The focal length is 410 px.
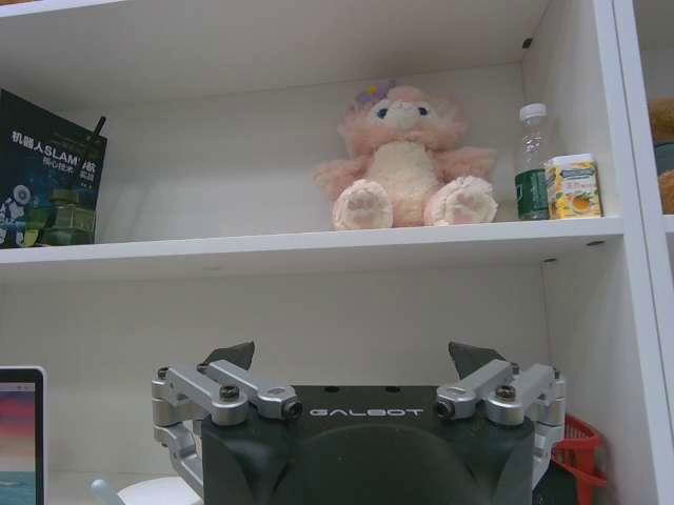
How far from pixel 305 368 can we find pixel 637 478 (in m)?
0.436

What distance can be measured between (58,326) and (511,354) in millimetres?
784

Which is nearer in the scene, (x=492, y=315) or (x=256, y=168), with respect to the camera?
(x=492, y=315)

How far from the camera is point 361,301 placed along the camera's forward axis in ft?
2.208

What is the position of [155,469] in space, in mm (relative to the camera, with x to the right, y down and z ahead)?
(-293, 357, 681)

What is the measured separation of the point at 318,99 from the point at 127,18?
31.2 centimetres

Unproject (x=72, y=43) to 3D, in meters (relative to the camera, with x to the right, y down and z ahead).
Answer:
(-0.392, -0.321, 0.618)

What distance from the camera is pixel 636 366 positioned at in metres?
0.395

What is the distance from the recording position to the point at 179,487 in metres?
0.389

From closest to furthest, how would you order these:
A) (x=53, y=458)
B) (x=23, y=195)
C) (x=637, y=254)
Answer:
(x=637, y=254), (x=23, y=195), (x=53, y=458)

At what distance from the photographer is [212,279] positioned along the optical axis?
716 millimetres

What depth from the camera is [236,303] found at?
70.4 centimetres

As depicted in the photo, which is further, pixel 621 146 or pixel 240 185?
pixel 240 185

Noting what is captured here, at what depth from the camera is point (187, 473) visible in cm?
14.7

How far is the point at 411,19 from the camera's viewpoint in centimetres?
58.3

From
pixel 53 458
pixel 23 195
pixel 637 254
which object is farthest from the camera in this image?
pixel 53 458

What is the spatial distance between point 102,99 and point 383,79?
20.76 inches

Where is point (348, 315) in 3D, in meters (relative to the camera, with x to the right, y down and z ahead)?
(0.027, 0.097, 0.673)

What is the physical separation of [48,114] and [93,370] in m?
0.446

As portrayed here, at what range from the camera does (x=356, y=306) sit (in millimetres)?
673

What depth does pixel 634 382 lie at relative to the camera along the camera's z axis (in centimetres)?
40.0

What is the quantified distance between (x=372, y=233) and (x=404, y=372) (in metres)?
0.301

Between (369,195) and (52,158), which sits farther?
(52,158)
